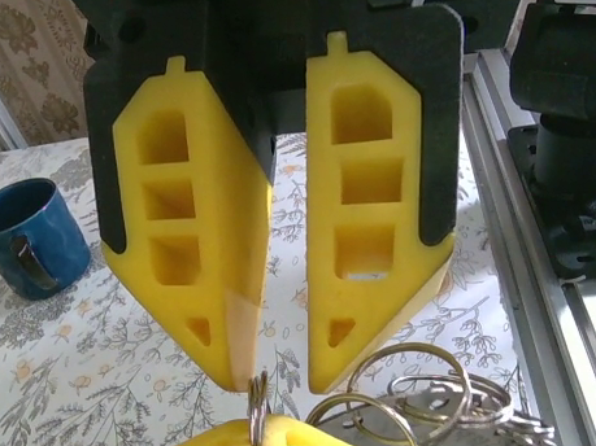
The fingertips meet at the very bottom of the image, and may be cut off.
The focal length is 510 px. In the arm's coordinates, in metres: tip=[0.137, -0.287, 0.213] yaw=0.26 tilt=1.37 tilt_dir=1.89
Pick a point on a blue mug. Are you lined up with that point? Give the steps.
Blue mug: at (25, 231)
Going straight down, the gripper lands: below the image
Offset right in the image ≈ -0.229 m
Offset up in the image ≈ 0.300 m
Image right, in the arm's axes = (cos(yaw), sin(yaw)) = (cos(0.26), sin(0.26)) = (0.966, 0.257)
Image up, in the arm's axes = (-sin(yaw), cos(yaw)) = (-0.257, 0.966)
Move = offset right × image right + offset up × image up = -0.229 × (0.966, 0.257) + 0.300 × (-0.257, 0.966) = (-0.298, 0.231) m
Goal = tip + move = (0.137, -0.287) + (-0.298, 0.231) = (-0.161, -0.056) m
Length of the move = √((-0.298)² + 0.231²) = 0.377 m
Lined up (within 0.02 m)? 0.377 ≥ 0.02, so no
